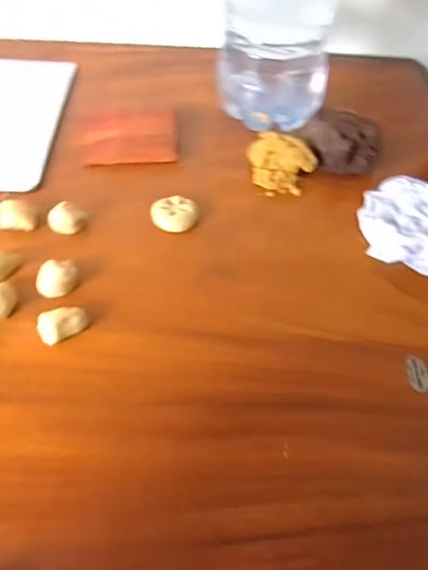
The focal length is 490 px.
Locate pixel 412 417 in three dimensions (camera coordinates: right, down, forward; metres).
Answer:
(0.196, 0.131, 0.453)

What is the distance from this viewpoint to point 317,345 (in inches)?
20.99

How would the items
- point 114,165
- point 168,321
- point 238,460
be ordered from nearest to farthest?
1. point 238,460
2. point 168,321
3. point 114,165

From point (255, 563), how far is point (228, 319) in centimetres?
26.6

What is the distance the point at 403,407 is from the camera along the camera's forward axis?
465mm

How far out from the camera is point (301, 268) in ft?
1.989

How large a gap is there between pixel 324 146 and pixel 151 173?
247 mm

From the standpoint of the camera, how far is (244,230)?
2.112 feet

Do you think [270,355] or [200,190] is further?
[200,190]

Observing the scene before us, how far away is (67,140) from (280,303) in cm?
40.6

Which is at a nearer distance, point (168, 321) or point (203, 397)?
point (203, 397)

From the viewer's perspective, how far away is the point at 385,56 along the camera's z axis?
0.940 m

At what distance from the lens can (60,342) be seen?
52.0 centimetres

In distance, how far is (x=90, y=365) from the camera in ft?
1.671

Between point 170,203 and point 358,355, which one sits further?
point 170,203

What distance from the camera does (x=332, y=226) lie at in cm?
64.2

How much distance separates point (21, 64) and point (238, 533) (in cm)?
90.0

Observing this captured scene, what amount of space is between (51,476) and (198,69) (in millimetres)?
736

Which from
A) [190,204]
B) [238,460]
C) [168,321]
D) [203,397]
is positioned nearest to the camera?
[238,460]

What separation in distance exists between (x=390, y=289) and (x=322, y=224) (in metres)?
0.132

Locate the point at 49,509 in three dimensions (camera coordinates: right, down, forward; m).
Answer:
(-0.141, 0.195, 0.419)

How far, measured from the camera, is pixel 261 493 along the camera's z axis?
0.419 m

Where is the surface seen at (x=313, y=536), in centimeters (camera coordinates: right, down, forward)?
(8.4, 21.2, 38.5)
